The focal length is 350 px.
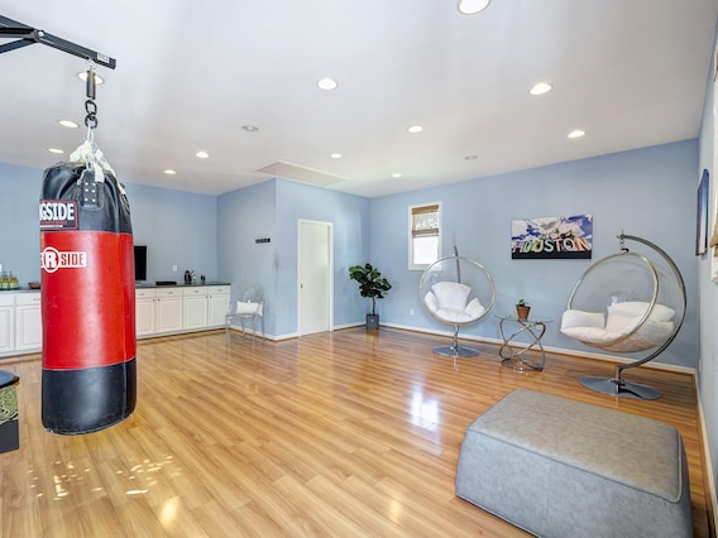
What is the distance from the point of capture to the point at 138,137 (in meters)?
3.65

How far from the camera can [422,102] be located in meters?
2.98

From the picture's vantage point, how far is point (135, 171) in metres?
4.99

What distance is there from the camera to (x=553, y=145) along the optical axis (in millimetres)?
4153

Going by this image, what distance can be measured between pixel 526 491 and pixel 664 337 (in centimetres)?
260

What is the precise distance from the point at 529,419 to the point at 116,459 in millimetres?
2486

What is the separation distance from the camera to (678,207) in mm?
4158

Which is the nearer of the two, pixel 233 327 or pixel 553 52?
pixel 553 52

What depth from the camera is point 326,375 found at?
153 inches

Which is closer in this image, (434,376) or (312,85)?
(312,85)

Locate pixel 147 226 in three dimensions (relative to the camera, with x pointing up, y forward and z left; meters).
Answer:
(0.74, 5.91, 3.72)

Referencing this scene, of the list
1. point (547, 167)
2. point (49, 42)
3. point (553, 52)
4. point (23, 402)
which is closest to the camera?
point (49, 42)

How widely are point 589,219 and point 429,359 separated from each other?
276 cm

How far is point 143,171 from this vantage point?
4997mm

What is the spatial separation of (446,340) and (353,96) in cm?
420

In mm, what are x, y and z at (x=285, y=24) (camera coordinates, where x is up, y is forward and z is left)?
(1407, 1986, 430)

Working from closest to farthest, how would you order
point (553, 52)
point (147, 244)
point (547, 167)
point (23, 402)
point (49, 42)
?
point (49, 42), point (553, 52), point (23, 402), point (547, 167), point (147, 244)

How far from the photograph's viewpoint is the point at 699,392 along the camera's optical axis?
10.6 feet

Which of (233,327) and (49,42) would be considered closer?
(49,42)

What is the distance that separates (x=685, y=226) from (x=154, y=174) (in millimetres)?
6988

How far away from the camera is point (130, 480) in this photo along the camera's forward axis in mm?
1942

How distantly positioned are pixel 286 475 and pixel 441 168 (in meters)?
4.33

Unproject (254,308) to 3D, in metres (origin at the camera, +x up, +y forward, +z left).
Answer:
(-0.64, 5.52, 1.69)
